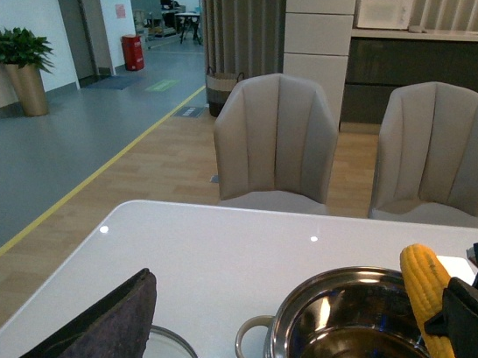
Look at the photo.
In its own frame, the gripper should go toward the pot at 343,340 by 8.6 cm right and 28.2 cm down.
The fingertips would come level with the corn at 425,275 after a forward move of 17.6 cm.
The corn at 425,275 is positioned to the gripper's right.
In the pointing direction, the distance still to close between the jaws and the pot at 343,340 is 21.2 cm.
